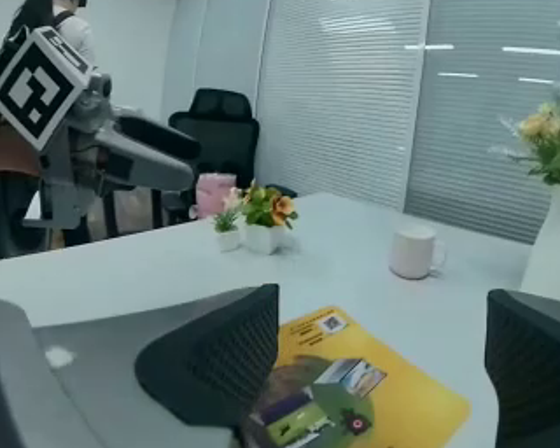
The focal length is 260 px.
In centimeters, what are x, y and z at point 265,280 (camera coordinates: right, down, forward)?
(-2.8, 9.9, 49.5)

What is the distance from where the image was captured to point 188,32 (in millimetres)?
2361

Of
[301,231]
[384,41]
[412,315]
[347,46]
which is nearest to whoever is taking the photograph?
[412,315]

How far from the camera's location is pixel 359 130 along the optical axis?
1069 mm

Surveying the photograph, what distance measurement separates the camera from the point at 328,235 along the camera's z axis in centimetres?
66.9

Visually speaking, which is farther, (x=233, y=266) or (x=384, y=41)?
(x=384, y=41)

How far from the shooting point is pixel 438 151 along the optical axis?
2.699 feet

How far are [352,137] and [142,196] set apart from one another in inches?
101.87

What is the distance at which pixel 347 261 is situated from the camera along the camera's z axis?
0.548 meters

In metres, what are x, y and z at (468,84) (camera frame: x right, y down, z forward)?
(0.623, -0.475, 0.665)

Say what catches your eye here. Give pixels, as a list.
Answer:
- mat (352, 424)

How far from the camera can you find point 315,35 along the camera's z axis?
3.739 feet

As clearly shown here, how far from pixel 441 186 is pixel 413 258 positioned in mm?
565

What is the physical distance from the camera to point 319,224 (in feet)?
2.411

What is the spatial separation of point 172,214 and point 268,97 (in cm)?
85.1

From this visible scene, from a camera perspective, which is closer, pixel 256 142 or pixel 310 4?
pixel 310 4

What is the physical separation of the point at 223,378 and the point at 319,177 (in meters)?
1.296

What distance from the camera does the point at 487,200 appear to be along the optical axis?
0.728 m
